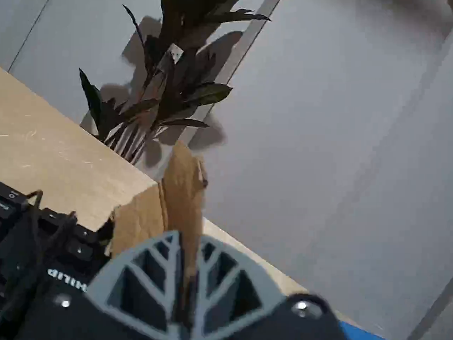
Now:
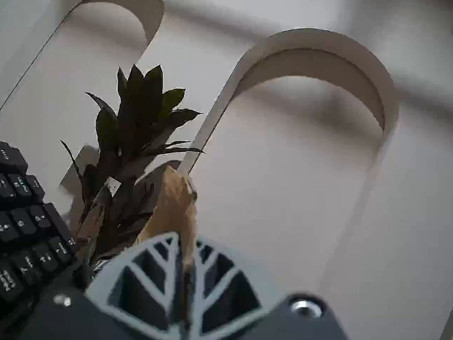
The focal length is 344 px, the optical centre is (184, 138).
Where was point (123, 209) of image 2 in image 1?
[185, 74]
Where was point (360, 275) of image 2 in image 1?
[415, 153]
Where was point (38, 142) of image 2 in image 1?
[95, 17]
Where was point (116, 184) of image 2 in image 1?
[179, 52]
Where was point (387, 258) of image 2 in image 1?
[444, 140]
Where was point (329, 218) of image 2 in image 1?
[389, 100]
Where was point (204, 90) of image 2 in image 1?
out of view
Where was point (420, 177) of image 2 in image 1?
out of view
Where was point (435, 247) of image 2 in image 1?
out of view
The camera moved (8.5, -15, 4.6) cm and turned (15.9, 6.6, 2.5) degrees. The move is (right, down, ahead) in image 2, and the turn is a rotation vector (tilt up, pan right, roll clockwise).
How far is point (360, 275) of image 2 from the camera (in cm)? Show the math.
Same point in image 1: (415, 153)
Lens distortion: too large to triangulate
Estimated depth ≈ 130.5 cm
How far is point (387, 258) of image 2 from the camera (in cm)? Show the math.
Same point in image 1: (444, 140)
Lens distortion: too large to triangulate
Estimated depth ≈ 130.4 cm
